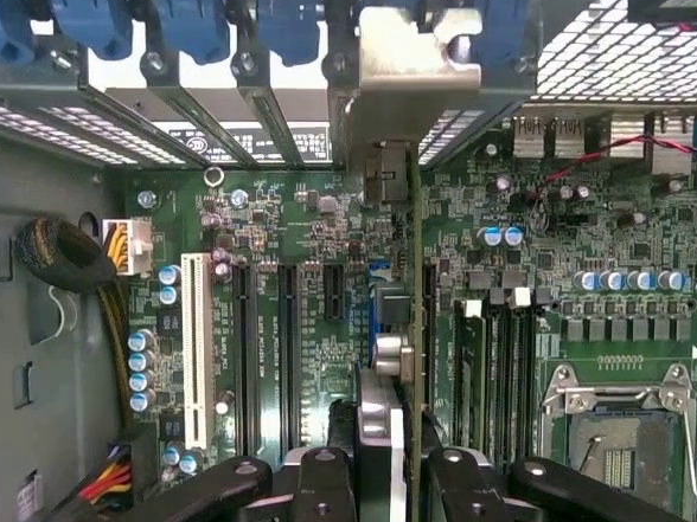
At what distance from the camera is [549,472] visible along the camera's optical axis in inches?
3.75

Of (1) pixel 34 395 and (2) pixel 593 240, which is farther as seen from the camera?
(2) pixel 593 240

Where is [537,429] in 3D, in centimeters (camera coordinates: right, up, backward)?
(8.9, -8.0, -21.7)

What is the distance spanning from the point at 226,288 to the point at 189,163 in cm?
5.7

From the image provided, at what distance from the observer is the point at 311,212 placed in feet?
0.701

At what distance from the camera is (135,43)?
0.331 ft

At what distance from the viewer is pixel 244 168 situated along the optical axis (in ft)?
0.701

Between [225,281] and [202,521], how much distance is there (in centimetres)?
13.6

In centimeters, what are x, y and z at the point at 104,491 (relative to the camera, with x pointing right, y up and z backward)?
(-9.5, -9.0, -17.9)

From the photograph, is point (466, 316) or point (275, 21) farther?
point (466, 316)

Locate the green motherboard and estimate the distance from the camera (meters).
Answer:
(305, 236), 0.213 meters

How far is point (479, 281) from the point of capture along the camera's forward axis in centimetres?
21.1

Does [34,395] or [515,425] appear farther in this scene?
[515,425]

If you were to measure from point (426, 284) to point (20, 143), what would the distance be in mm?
161

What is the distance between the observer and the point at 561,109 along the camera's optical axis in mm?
186

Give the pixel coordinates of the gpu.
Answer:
(415, 336)

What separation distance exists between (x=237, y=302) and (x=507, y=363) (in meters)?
0.127

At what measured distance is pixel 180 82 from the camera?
10.7 cm

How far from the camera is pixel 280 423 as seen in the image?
0.214 meters
